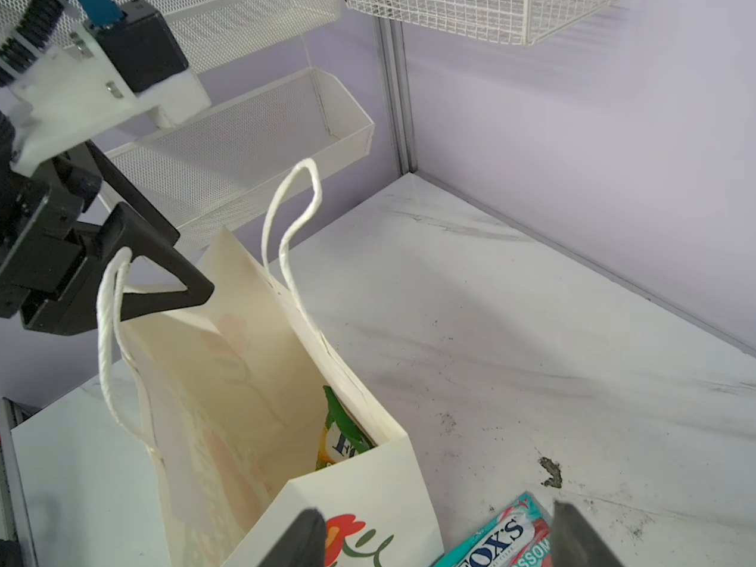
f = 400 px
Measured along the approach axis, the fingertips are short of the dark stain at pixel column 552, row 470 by 23.8 cm.
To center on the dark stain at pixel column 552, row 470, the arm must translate right.
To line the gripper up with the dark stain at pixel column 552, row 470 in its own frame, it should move 13.1 cm to the right and 25.8 cm down.
